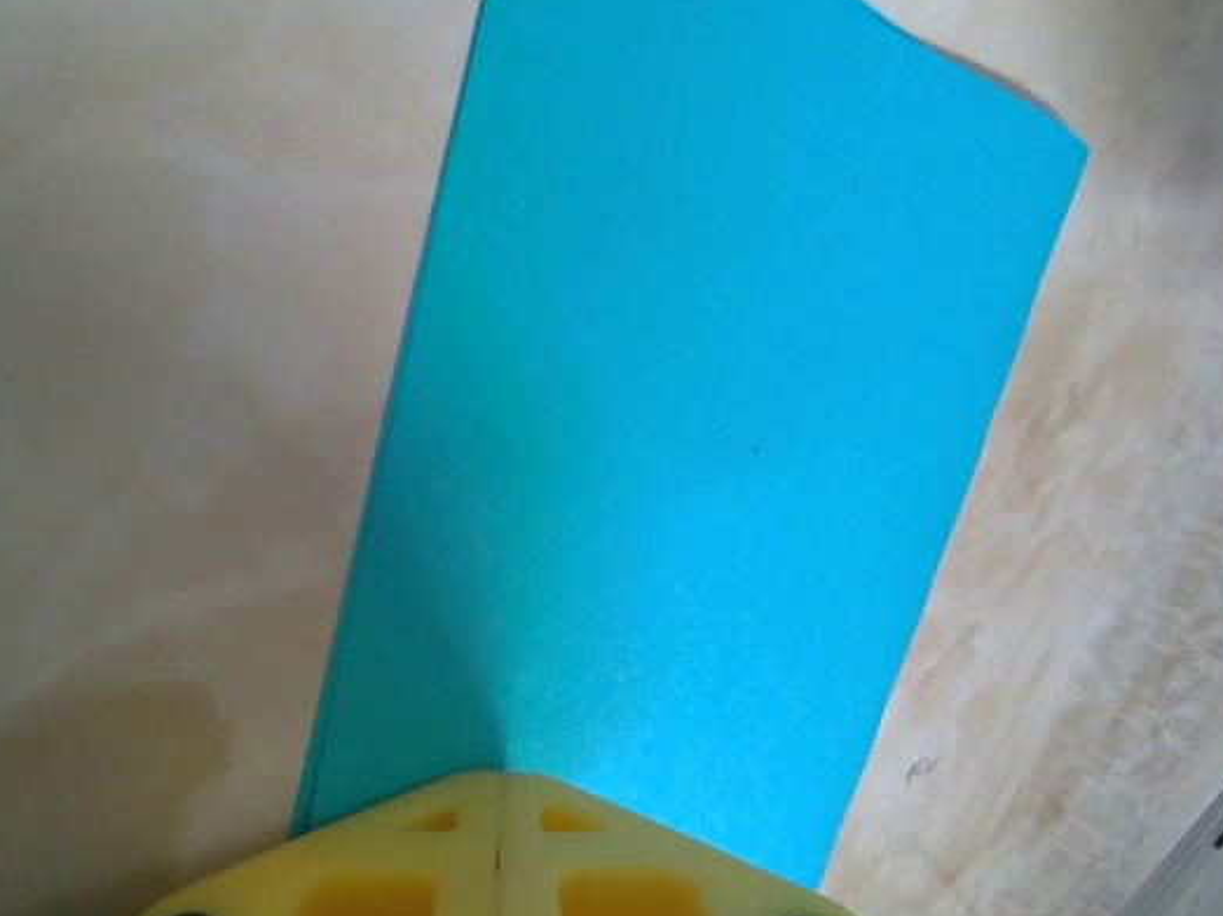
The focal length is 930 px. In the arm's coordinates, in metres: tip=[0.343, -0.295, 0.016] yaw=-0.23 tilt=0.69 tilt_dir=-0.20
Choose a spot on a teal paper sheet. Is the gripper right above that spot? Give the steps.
Teal paper sheet: at (743, 235)
Spot straight below the gripper: (491, 813)
Gap right in the picture ≈ 0.029 m
Gap up in the picture ≈ 0.056 m
Picture right, in the arm's axes = (cos(yaw), sin(yaw)) = (cos(-0.23), sin(-0.23)) = (0.974, -0.228)
Picture up, in the arm's axes = (-sin(yaw), cos(yaw)) = (0.228, 0.974)
Move = gap right * picture right + gap up * picture up = 0.029 * (0.974, -0.228) + 0.056 * (0.228, 0.974) = (0.041, 0.048) m
New position = tip + move = (0.343, -0.295) + (0.041, 0.048) = (0.384, -0.247) m
Length of the move = sqrt(0.041^2 + 0.048^2) = 0.063 m
Lined up (within 0.02 m)? 0.063 >= 0.02, so no
